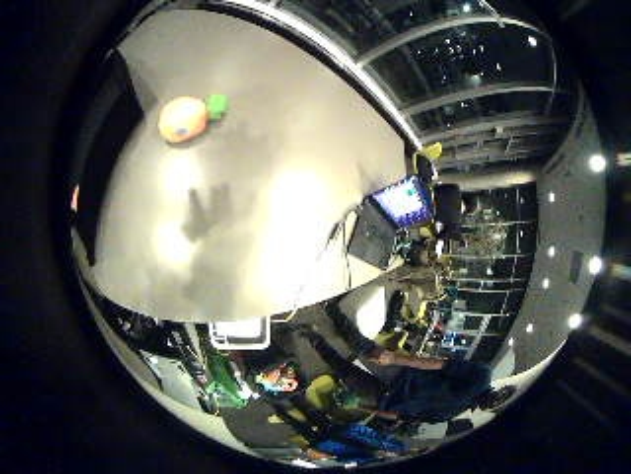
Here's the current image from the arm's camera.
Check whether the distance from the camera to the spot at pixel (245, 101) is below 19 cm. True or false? false
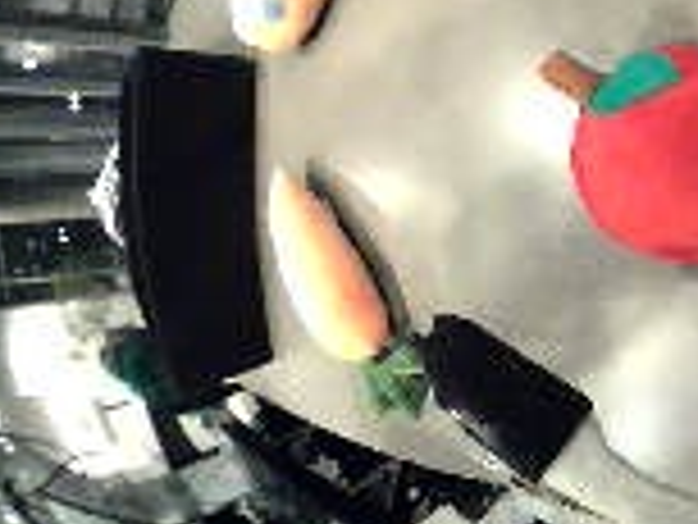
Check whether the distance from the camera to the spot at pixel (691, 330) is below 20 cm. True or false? true
